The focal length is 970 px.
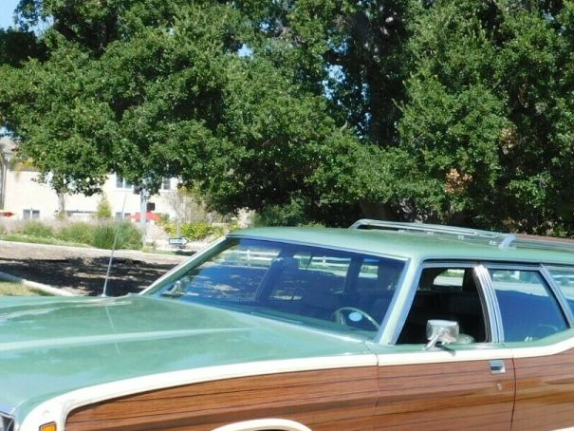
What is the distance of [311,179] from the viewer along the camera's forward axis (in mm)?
14715

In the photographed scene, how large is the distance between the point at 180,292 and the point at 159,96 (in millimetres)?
8842

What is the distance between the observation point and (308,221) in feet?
59.1

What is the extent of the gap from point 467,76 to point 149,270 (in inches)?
509

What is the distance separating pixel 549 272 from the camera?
6.06 meters

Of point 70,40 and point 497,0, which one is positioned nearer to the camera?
point 497,0

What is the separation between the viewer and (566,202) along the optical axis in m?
13.1

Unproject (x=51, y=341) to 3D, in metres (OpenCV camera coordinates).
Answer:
(-1.02, 0.55, 4.20)

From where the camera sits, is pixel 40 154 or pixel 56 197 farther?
pixel 56 197

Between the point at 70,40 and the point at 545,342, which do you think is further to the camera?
the point at 70,40

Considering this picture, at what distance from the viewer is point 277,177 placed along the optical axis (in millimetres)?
16535

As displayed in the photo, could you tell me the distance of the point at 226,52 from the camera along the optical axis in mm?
15239

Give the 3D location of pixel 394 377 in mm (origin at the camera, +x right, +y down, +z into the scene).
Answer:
(510, 770, 4625)

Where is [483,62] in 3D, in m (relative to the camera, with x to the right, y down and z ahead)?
(2.63, -2.05, 13.14)

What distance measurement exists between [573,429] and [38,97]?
12.1 metres

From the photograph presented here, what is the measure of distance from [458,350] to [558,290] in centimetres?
131

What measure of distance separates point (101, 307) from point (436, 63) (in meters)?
9.38

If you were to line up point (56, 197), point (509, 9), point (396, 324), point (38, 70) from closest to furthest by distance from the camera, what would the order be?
point (396, 324) < point (509, 9) < point (38, 70) < point (56, 197)

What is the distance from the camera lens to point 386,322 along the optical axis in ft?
15.9

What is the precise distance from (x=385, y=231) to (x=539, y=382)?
1449mm

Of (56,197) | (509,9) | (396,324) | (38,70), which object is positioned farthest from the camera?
(56,197)

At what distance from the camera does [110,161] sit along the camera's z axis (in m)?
14.5

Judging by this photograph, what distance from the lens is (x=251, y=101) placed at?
14.1 m
